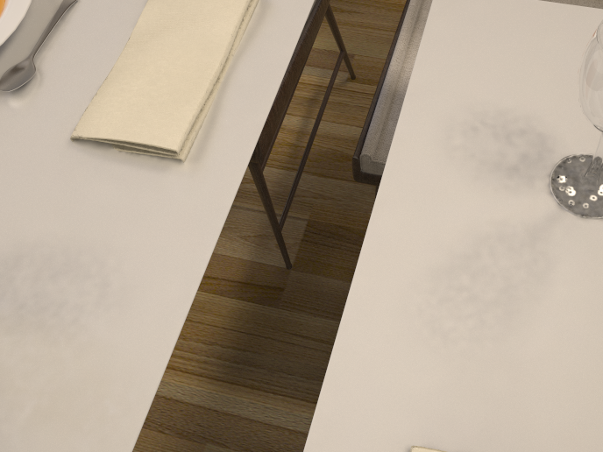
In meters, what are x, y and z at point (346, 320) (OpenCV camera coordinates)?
(0.04, 0.09, 0.77)

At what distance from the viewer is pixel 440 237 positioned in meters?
0.81

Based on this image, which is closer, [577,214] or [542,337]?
[542,337]

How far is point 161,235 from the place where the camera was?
0.85 meters

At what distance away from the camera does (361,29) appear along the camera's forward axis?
1991 millimetres

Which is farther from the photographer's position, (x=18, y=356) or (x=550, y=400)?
(x=18, y=356)

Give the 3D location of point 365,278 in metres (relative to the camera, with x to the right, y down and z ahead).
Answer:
(0.06, 0.05, 0.79)

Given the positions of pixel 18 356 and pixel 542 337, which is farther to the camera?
pixel 18 356

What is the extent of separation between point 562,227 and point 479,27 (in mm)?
297

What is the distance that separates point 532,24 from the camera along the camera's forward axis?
94 cm

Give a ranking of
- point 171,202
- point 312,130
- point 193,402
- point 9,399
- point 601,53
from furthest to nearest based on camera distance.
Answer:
point 312,130, point 193,402, point 171,202, point 9,399, point 601,53

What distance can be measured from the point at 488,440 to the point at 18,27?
0.78m

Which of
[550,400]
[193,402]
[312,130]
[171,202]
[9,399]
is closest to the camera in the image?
[550,400]

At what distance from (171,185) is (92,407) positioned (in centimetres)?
25

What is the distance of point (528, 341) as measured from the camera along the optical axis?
740mm

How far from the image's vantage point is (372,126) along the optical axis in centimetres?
123

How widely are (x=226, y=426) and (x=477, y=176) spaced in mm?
869

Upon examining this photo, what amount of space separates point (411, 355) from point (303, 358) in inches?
32.8

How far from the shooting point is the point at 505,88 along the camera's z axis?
893mm

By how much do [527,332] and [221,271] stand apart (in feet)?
3.33

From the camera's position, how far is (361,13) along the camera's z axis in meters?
2.02

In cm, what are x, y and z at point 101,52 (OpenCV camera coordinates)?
(-25, -22, 99)

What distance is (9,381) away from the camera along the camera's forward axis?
0.78 m
